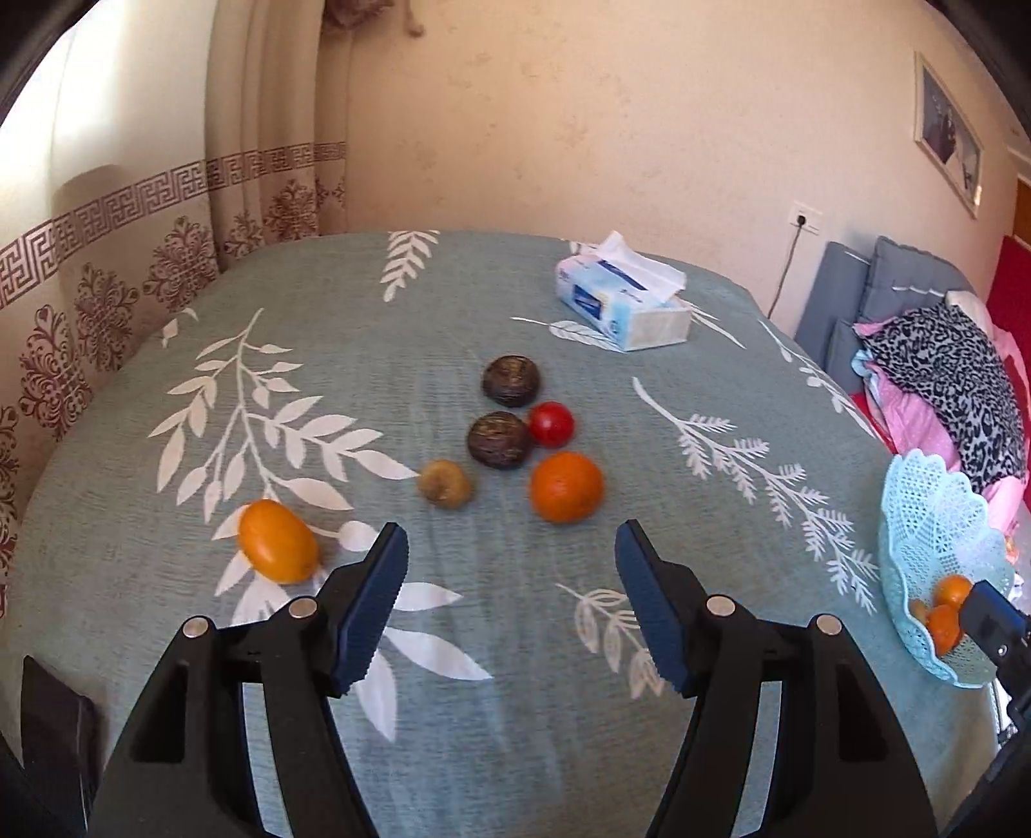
For the tomato versus the kiwi, the deeper object is the tomato.
To grasp the kiwi, the gripper must open about 29 millimetres.
The distance between the camera and the table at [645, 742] comes out to 125 millimetres.
